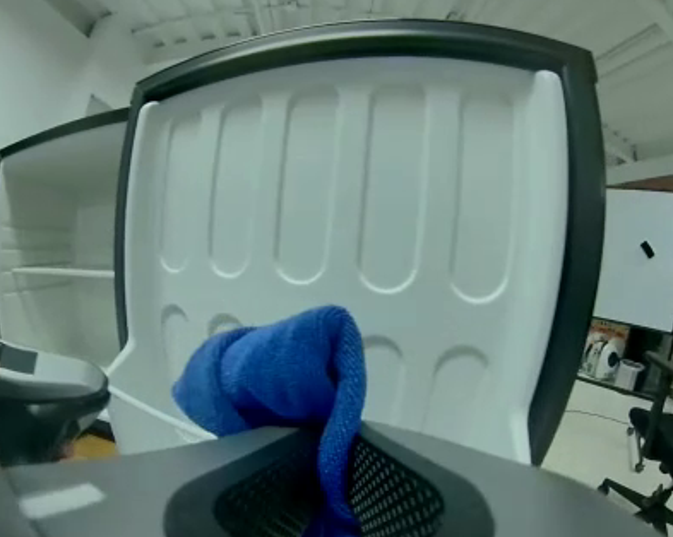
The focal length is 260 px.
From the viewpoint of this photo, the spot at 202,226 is 20.1 centimeters away.
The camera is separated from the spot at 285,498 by 6.8 centimeters.
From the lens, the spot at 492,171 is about 15.1 centimeters away.
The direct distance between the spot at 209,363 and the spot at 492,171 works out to 19.2 centimeters.
